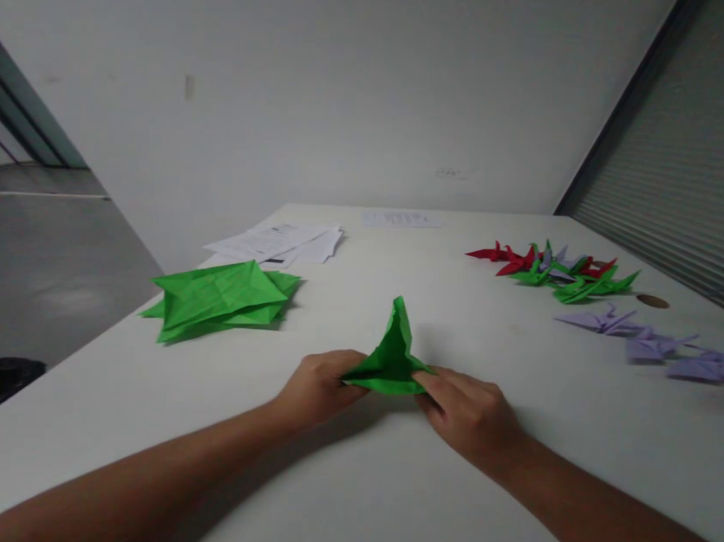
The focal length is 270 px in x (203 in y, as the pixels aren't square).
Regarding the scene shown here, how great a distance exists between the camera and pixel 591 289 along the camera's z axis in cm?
52.3

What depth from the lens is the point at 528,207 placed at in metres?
1.097

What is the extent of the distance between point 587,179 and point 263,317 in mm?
1261

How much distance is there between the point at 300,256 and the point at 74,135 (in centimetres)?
115.6

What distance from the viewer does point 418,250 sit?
2.447 ft

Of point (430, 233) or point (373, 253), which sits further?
point (430, 233)

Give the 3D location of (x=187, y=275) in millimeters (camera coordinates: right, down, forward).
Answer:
(-343, 12, 568)

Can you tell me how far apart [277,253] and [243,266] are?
141 millimetres

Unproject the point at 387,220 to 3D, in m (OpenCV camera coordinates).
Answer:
(0.089, -0.232, 0.949)

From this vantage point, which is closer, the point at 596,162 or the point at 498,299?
the point at 498,299

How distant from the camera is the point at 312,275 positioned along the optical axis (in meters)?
0.631

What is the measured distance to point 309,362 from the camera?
30.4 cm

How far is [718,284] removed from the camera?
1.917 feet

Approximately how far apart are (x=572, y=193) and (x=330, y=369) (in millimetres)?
1243

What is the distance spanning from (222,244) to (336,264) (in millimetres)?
343

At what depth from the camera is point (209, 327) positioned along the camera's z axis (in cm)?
47.3

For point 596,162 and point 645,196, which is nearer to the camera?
point 645,196

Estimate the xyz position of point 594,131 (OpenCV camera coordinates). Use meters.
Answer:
(0.847, -0.672, 0.959)

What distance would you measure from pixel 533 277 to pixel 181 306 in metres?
0.702

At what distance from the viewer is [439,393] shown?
0.829ft

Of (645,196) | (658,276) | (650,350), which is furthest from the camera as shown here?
(645,196)

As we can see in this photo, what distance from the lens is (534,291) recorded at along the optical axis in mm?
561

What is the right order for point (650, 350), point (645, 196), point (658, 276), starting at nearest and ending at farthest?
1. point (650, 350)
2. point (658, 276)
3. point (645, 196)
